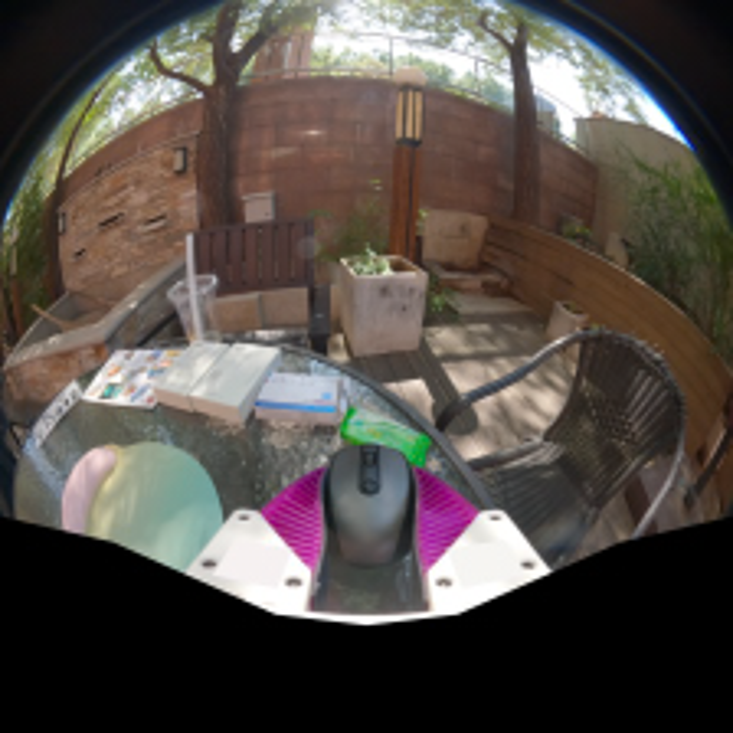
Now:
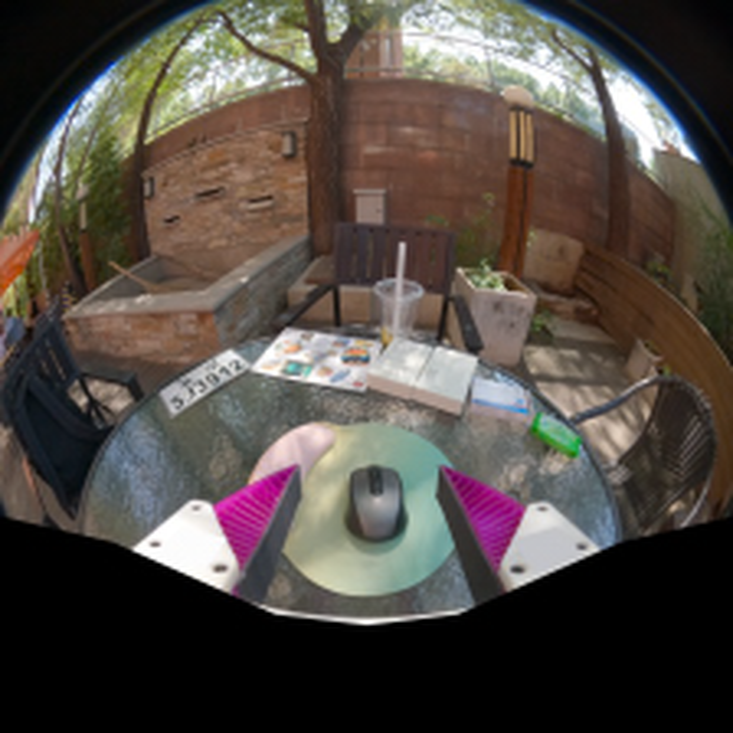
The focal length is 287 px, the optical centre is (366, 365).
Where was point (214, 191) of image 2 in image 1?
[114, 218]
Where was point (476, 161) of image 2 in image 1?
[367, 150]
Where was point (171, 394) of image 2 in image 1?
[37, 430]
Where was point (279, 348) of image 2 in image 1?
[106, 372]
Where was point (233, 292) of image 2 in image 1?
[123, 320]
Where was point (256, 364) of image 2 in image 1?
[86, 392]
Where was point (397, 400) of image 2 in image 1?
[185, 413]
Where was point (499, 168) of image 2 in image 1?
[391, 154]
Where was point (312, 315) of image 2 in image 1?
hidden
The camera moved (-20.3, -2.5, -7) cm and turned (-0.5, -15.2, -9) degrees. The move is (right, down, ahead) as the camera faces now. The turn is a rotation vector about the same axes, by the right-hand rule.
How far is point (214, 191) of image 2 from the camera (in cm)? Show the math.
In image 1: (114, 218)
Lens distortion: too large to triangulate
Estimated depth ≈ 260.6 cm
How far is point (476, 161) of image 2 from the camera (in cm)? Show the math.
In image 1: (367, 150)
Lens distortion: too large to triangulate
Estimated depth ≈ 239.0 cm
